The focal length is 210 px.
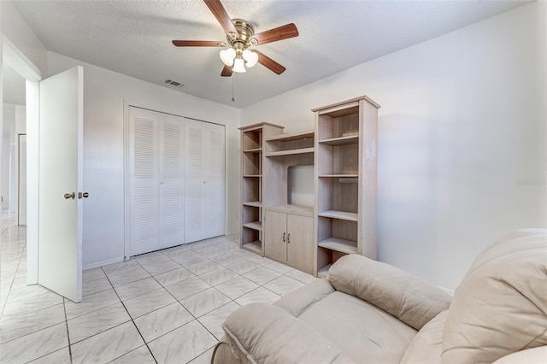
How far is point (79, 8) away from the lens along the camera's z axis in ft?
5.98

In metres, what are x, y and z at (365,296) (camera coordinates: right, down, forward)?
(0.54, 0.68, 1.25)

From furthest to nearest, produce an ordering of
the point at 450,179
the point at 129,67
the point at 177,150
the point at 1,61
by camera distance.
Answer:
the point at 177,150
the point at 129,67
the point at 450,179
the point at 1,61

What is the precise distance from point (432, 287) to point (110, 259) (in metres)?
3.52

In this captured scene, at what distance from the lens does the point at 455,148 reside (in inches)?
81.1

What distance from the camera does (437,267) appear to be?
2.16m

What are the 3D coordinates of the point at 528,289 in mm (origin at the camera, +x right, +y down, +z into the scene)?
(570, 240, 475)

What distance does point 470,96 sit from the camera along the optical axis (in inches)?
78.4

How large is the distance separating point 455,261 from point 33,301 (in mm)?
4006

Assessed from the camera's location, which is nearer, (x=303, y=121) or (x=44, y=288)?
(x=44, y=288)

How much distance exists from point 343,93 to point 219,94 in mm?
2038

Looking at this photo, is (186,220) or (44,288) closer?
(44,288)

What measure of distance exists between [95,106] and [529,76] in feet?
14.8

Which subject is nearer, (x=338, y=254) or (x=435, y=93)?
(x=435, y=93)

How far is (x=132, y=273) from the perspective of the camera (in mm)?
2590

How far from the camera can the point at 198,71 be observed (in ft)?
9.26

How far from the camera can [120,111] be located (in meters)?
2.94

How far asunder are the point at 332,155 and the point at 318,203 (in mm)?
670

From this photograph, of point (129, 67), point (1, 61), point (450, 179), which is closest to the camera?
point (1, 61)

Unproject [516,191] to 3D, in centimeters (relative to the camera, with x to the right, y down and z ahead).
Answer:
(206, 8, 180)

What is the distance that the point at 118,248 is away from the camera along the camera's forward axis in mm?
2920

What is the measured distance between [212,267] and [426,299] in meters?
2.36

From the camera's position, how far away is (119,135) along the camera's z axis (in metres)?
2.93
